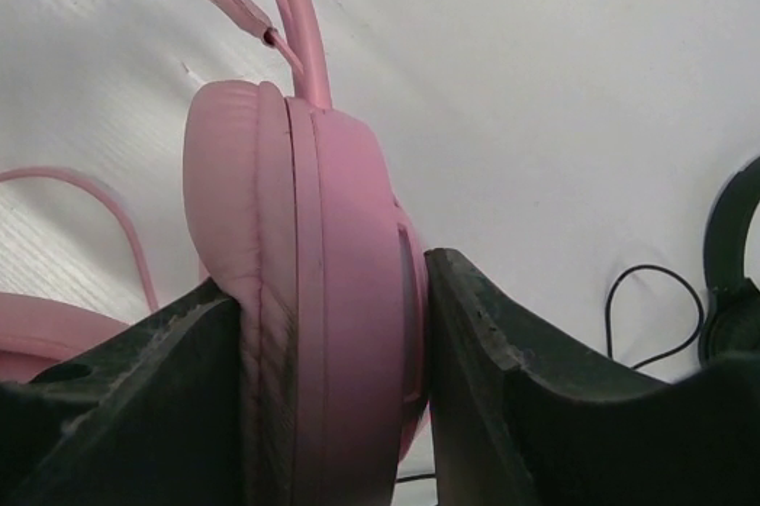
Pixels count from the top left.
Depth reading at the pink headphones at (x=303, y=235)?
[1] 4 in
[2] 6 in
[1]
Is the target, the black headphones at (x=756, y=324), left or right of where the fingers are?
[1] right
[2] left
[1]
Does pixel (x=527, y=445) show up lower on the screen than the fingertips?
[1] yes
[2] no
[1]
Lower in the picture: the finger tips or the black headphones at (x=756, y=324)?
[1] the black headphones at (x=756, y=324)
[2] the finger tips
[1]
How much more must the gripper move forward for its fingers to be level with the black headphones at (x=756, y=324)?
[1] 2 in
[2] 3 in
[2]
